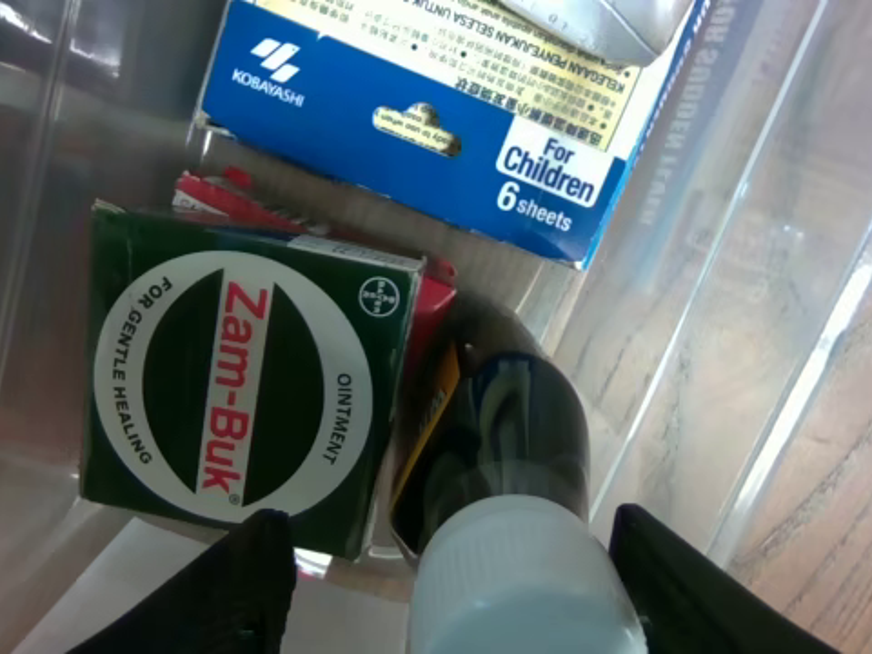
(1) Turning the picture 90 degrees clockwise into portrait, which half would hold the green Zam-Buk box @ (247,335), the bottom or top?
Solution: top
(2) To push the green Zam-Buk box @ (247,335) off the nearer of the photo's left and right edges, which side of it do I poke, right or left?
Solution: right
